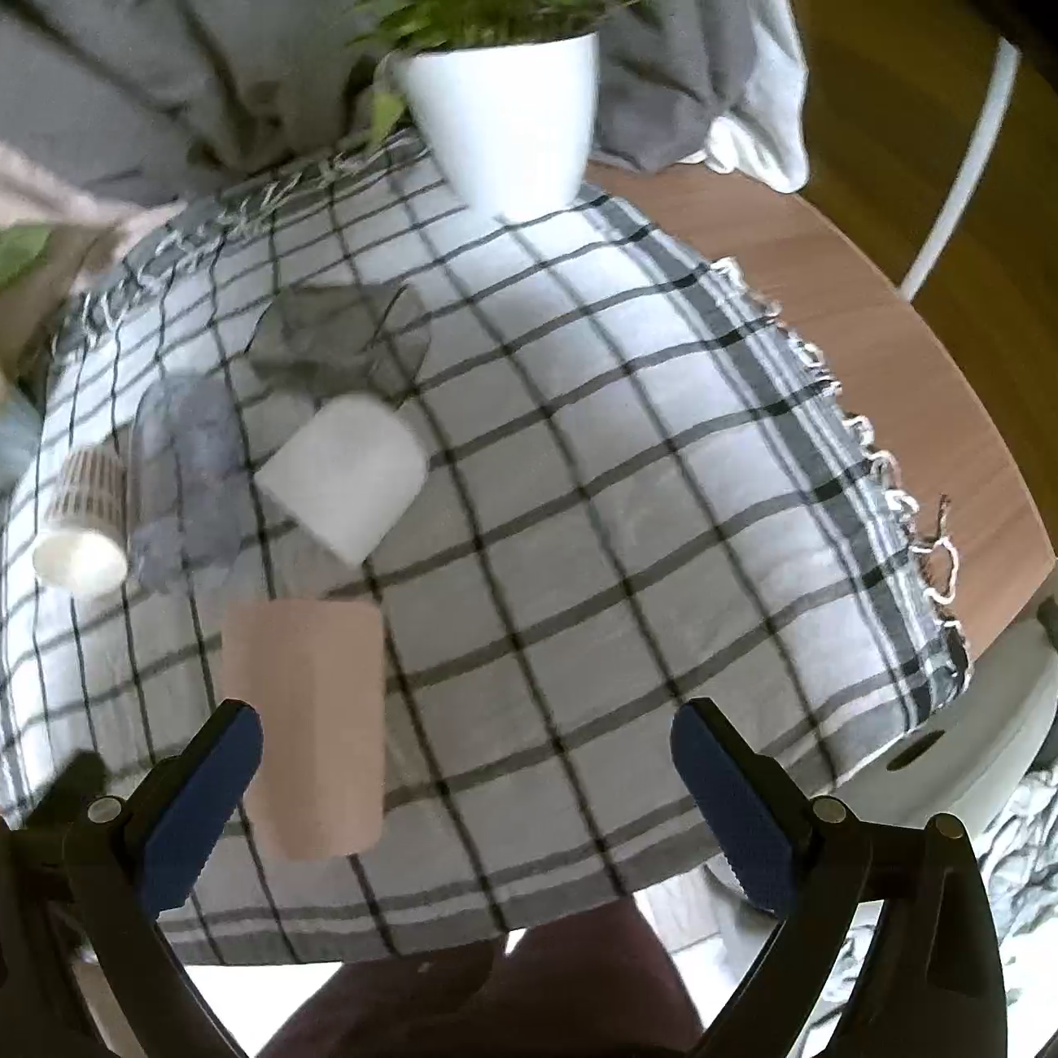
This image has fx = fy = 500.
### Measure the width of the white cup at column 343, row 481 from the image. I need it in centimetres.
About 6.4 cm

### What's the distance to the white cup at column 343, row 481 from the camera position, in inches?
About 8.2 in

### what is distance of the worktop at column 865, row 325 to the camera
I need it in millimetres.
About 249 mm

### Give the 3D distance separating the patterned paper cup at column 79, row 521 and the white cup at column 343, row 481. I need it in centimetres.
About 18.5 cm

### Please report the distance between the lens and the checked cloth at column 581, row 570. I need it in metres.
About 0.236 m

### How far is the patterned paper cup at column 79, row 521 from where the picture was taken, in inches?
About 9.4 in

